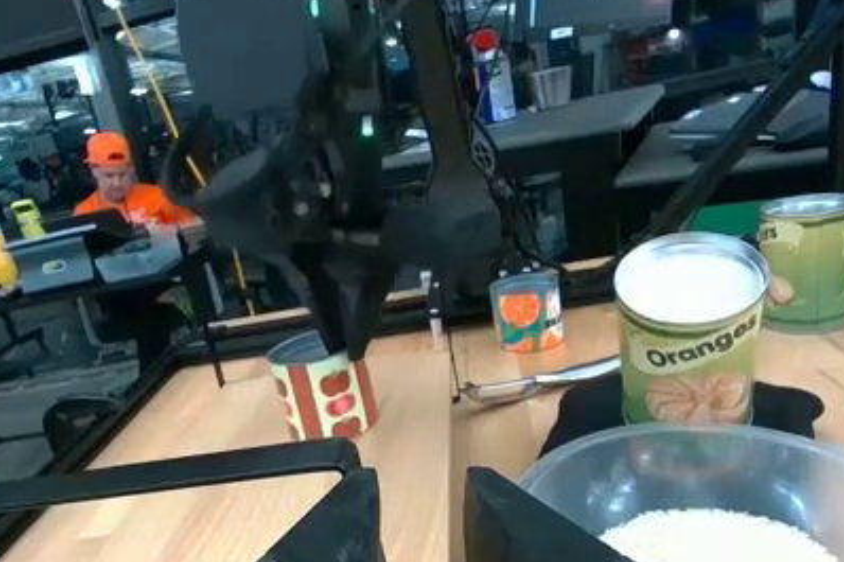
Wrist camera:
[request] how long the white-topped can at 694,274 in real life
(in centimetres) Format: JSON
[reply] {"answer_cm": 9.7}
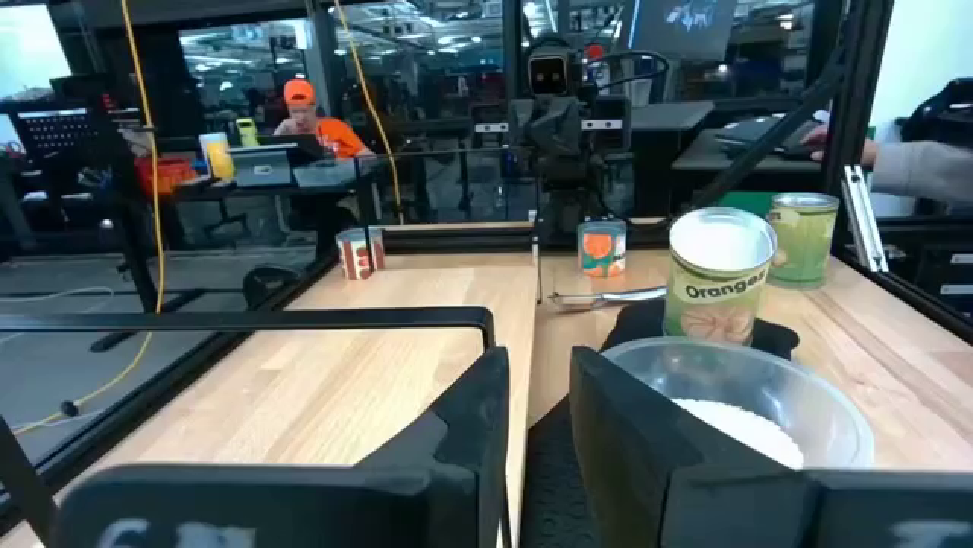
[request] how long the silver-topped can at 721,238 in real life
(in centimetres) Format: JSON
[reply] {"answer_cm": 9.7}
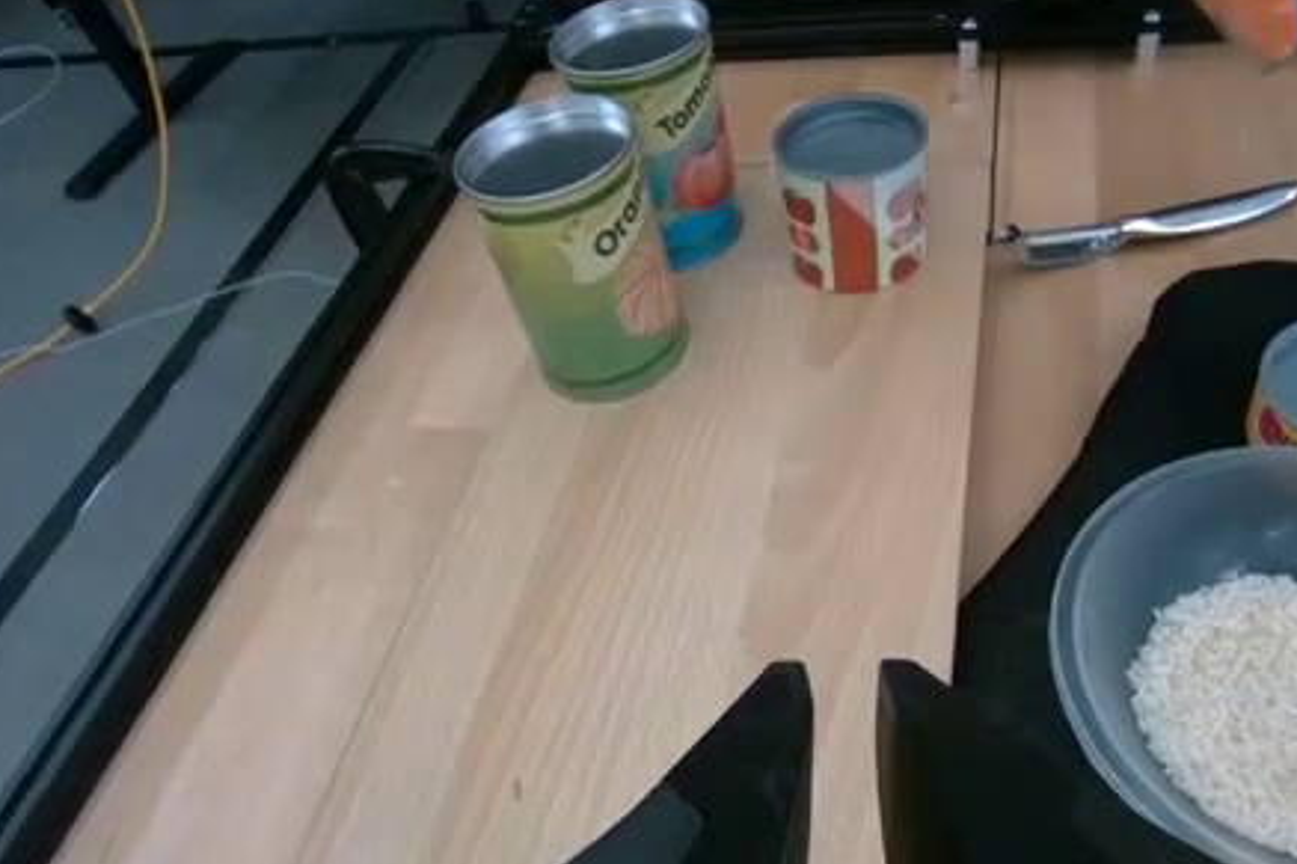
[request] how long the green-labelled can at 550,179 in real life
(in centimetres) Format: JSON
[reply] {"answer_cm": 11.7}
